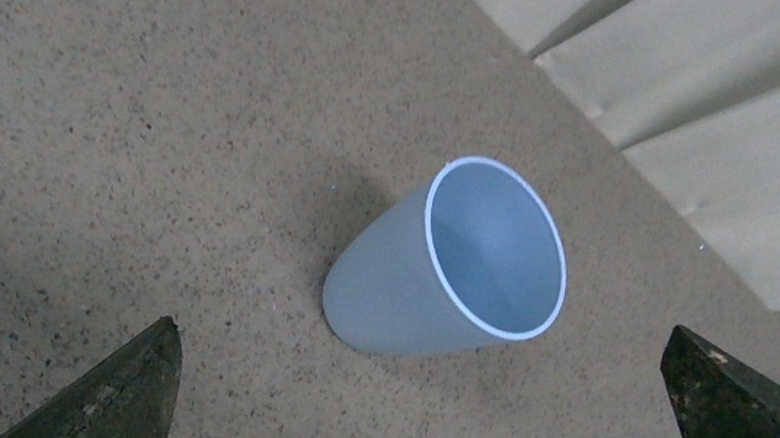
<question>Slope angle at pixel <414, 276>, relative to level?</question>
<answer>84°.</answer>
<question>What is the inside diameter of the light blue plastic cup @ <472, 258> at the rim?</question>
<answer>7.5 centimeters.</answer>
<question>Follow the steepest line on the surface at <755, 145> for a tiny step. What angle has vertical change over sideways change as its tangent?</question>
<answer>87°.</answer>
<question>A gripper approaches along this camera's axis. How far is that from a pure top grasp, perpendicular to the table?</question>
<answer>43°.</answer>
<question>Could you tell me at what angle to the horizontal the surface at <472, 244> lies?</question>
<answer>82°.</answer>
